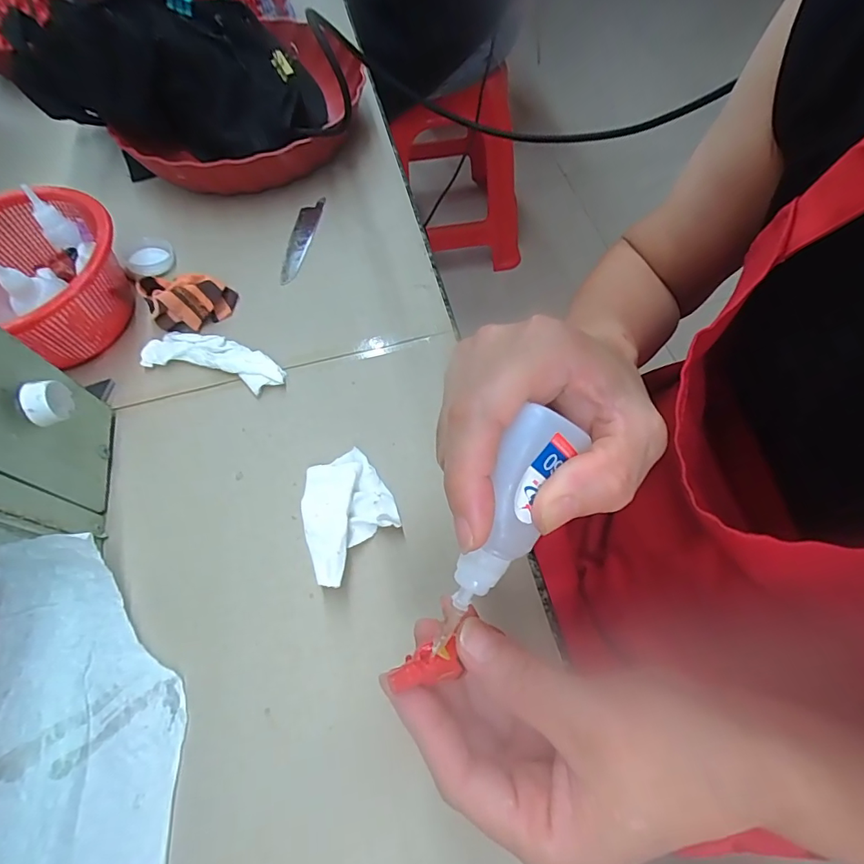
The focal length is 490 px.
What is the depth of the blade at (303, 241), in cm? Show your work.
Endpoints: (318, 200), (286, 284)
Real size ~ 8.3 cm
Size in pixels = sqrt((318 - 286)**2 + (284 - 200)**2) = 90 px
Depth = focal length * real size / size in pixels = 490 * 8.3 / 90 = 45.2 cm
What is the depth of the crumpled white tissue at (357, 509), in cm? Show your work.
Endpoints: (307, 469), (343, 578)
Real size ~ 7.3 cm
Size in pixels = sqrt((343 - 307)**2 + (578 - 469)**2) = 115 px
Depth = focal length * real size / size in pixels = 490 * 7.3 / 115 = 31.1 cm
